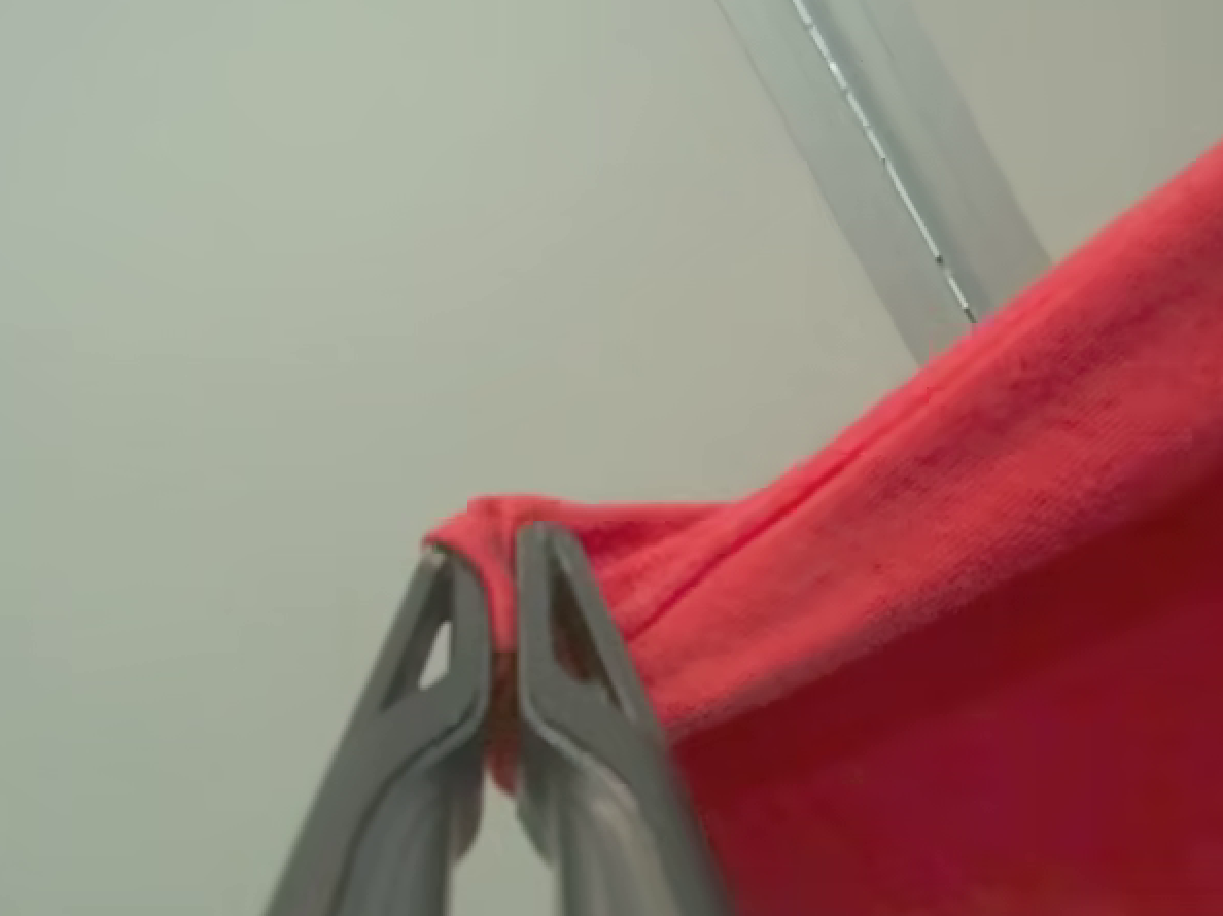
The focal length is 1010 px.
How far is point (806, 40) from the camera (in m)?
0.468
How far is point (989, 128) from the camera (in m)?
0.461
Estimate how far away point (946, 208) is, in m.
0.462
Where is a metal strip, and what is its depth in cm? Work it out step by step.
Position in the image: (874, 112)
Edges: (763, 79), (902, 2)
Size in pixels = √((902 - 763)² + (79 - 2)²) = 159 px
Physical size ≈ 7.4 cm
Distance from the camera = focal length · physical size / size in pixels = 1010 · 7.4 / 159 = 47.0 cm
